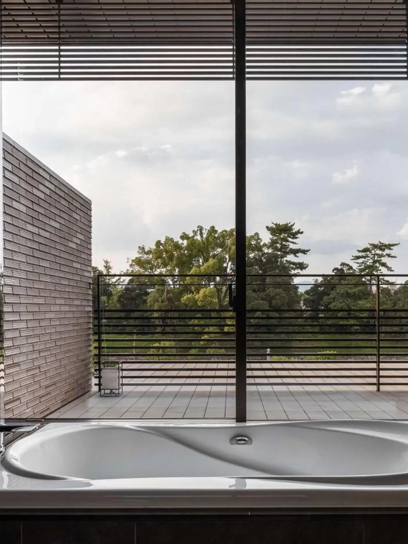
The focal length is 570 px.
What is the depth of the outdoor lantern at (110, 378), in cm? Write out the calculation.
Edge pixels: (110, 361), (110, 395)
Actual span ≈ 26.8 cm
Span in pixels = 395 - 361 = 34 px
Depth = focal length × actual span / span in pixels = 570 × 26.8 / 34 = 449.3 cm
